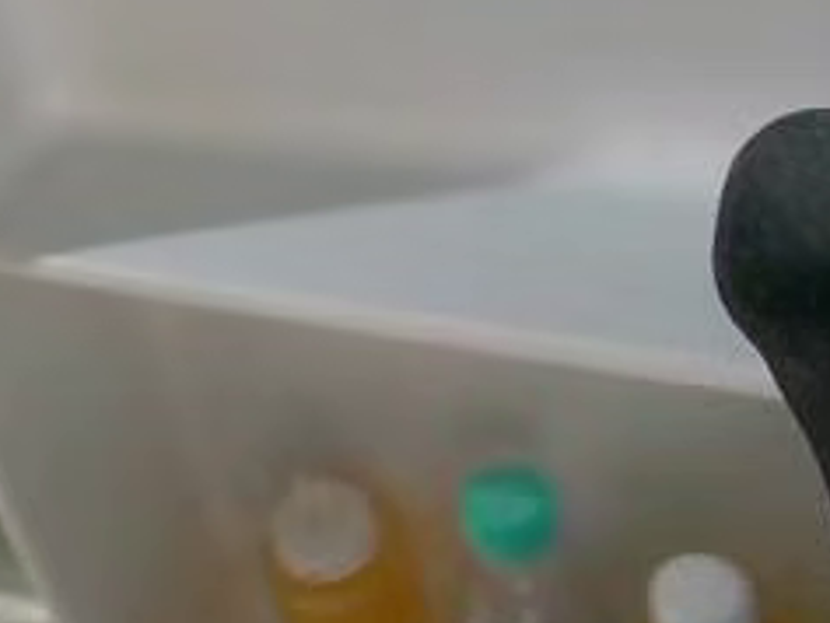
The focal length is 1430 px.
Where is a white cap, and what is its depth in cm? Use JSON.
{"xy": [702, 593], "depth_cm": 43.0}
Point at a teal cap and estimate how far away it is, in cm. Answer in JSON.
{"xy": [506, 505], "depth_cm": 45.5}
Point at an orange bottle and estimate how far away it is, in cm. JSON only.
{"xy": [344, 568], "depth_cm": 52.5}
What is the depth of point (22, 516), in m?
0.511
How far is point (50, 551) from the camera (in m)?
0.524
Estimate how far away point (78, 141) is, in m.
0.471
